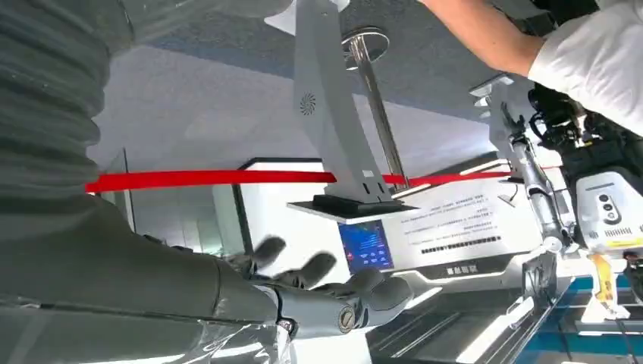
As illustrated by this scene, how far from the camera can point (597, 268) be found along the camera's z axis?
151.4cm

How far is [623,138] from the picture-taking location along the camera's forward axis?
1473 millimetres

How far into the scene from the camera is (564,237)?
5.593ft

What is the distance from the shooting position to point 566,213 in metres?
1.743

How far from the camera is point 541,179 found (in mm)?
1757

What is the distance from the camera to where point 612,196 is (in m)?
1.433
